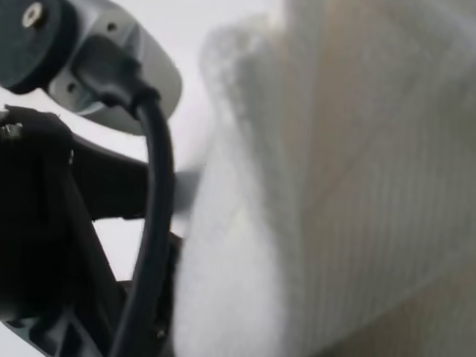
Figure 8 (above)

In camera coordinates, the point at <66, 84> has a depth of 128 mm.
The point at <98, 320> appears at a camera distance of 185 mm.
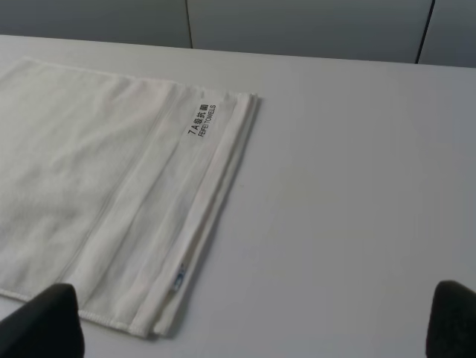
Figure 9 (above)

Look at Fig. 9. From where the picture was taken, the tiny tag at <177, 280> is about 413 mm away.
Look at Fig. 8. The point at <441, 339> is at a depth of 191 mm.
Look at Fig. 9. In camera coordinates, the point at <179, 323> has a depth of 388 mm.
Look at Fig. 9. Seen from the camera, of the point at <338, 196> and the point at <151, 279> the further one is the point at <338, 196>.
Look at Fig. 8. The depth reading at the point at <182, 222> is 281 mm.
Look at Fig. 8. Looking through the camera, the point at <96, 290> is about 186 mm away.
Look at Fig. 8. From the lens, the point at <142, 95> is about 121 mm away.
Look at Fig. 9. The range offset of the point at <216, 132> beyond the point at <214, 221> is 89 mm.
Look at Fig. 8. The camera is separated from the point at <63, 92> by 129 mm.
